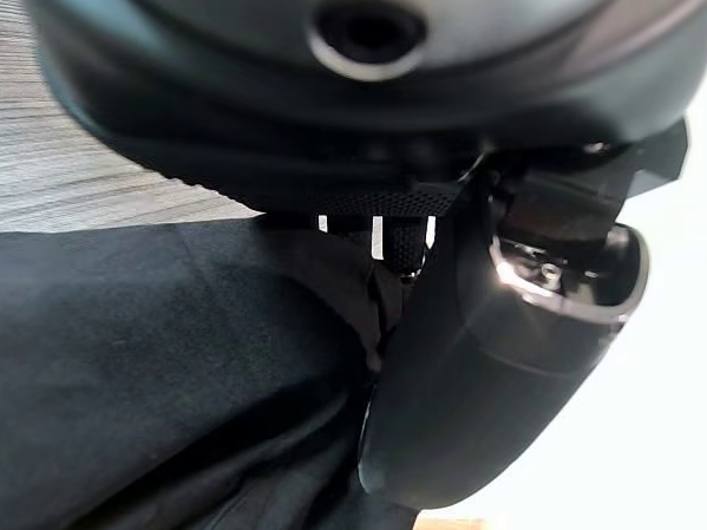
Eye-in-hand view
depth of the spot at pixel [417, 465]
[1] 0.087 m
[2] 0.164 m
[1] 0.087 m
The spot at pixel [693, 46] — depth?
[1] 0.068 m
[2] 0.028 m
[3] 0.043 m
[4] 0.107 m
[3] 0.043 m
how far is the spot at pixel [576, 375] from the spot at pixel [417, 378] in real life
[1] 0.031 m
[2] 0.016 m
[1] 0.031 m
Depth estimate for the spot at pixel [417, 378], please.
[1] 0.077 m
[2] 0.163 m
[1] 0.077 m
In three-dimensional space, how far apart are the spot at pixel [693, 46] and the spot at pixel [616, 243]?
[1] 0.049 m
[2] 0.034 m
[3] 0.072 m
[2] 0.034 m
